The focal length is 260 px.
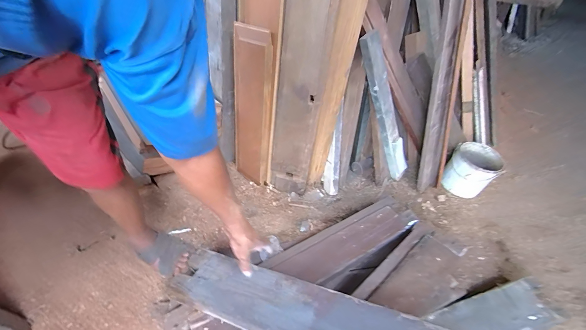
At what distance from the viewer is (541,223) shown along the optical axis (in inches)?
43.84

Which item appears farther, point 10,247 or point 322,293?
point 10,247

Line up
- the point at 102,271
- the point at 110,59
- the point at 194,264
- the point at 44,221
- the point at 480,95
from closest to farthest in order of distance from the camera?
1. the point at 110,59
2. the point at 194,264
3. the point at 102,271
4. the point at 44,221
5. the point at 480,95

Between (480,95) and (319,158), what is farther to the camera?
(480,95)

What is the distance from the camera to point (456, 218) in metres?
1.04

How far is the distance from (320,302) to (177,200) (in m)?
0.72

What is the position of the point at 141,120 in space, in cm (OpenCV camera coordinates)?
(-18.4, -5.4, 31.0)

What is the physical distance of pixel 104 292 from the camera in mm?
766

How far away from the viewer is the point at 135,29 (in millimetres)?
199

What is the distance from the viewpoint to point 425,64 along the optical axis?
101.9 cm

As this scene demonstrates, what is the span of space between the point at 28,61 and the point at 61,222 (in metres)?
0.86

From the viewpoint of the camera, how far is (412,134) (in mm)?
1132

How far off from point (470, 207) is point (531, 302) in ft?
1.38

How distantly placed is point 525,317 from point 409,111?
76.6cm

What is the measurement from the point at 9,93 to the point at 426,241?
1001mm

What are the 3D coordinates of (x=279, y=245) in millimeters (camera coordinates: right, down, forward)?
(-44, 268, 849)

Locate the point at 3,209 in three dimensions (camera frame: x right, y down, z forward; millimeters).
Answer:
(-1145, 177, 1012)

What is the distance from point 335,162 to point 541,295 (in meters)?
0.75

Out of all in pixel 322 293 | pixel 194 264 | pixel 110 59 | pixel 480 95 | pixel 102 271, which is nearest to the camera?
pixel 110 59

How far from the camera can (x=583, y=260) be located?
97.7 centimetres

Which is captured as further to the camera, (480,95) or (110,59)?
(480,95)

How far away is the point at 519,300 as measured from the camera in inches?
29.58

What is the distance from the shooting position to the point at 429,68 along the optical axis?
3.316 ft
